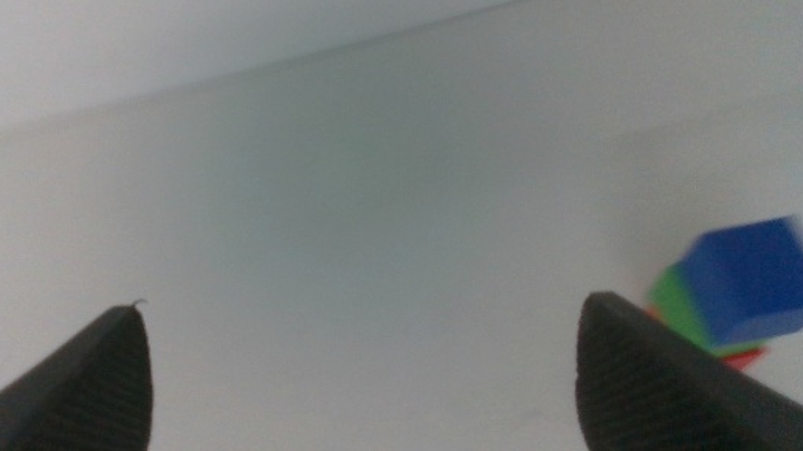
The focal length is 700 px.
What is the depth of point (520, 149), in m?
0.599
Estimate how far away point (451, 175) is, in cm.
59.5
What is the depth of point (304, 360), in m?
0.532
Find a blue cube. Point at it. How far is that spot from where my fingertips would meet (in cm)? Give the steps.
Where the fingertips would meet: pixel (362, 355), depth: about 11.9 cm
Blue cube: pixel (761, 293), depth: about 36.4 cm
Ahead = object depth - fingertip depth = 36.4 - 11.9 = 24.5 cm
Right of the fingertips: about 21.4 cm
Down from the fingertips: about 3.2 cm
Total distance = sqrt(ahead^2 + right^2 + down^2) = sqrt(24.5^2 + 21.4^2 + 3.2^2) = 32.7 cm
